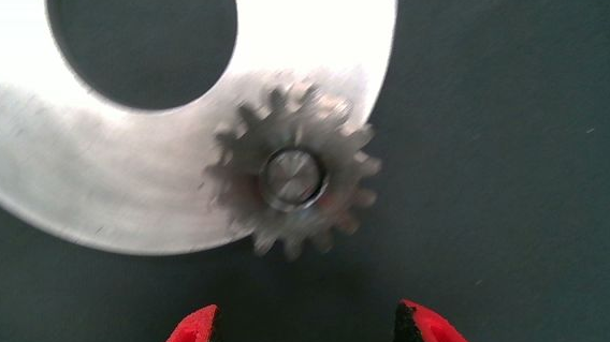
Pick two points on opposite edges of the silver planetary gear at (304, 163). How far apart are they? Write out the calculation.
Real span ~ 3.6 cm
Endpoints: (232, 218), (353, 127)
Apparent span = sqrt((353 - 232)**2 + (218 - 127)**2) = 151 px
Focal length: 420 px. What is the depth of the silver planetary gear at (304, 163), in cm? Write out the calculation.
Depth = focal length * real span / apparent span = 420 * 3.6 / 151 = 10.0 cm
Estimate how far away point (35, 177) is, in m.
0.12
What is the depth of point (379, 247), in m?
0.14
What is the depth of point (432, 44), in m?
0.12
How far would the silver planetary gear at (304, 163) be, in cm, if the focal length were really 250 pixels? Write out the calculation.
Depth = focal length * real span / apparent span = 250 * 3.6 / 151 = 6.0 cm
